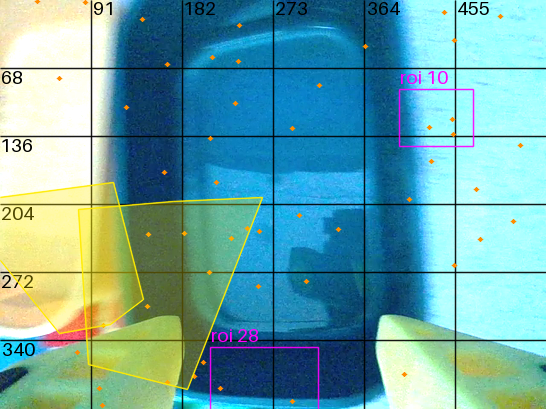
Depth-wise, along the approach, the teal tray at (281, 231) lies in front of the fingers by 5 inches.
